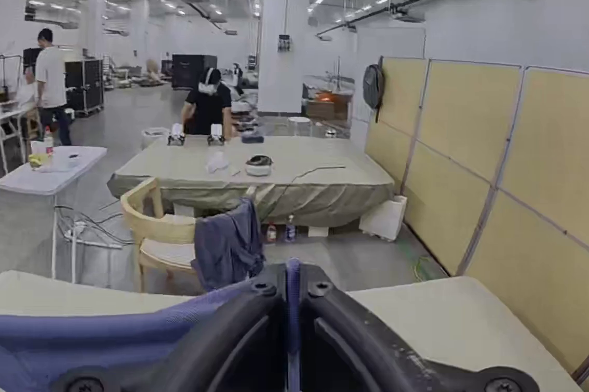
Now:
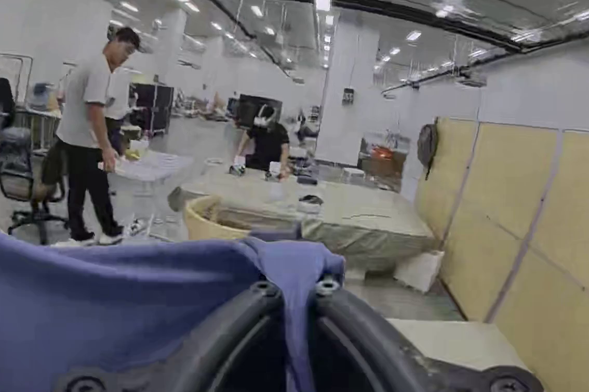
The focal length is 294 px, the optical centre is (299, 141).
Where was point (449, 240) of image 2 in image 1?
[409, 183]
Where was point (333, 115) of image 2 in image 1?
[270, 63]
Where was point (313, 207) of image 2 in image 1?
[263, 168]
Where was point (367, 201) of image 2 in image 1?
[319, 154]
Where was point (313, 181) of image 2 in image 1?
[260, 138]
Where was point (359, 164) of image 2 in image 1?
[303, 111]
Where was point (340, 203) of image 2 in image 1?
[291, 160]
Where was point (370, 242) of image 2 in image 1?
[329, 198]
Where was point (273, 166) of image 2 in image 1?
[214, 128]
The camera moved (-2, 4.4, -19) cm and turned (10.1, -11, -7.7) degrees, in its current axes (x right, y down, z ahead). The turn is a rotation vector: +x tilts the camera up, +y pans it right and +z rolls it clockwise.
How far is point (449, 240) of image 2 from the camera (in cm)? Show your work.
Same point in image 1: (409, 183)
Lens distortion: too large to triangulate
Depth by eye ≈ 219.3 cm
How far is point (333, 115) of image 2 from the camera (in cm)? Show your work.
Same point in image 1: (270, 63)
Lens distortion: small
Corrected for the turn = (270, 63) rotated by (-10.1, 11, 7.7) degrees = (334, 117)
Shift in y = 117 - 115 = 2 px, too small to triangulate
Depth by eye ≈ 672.3 cm
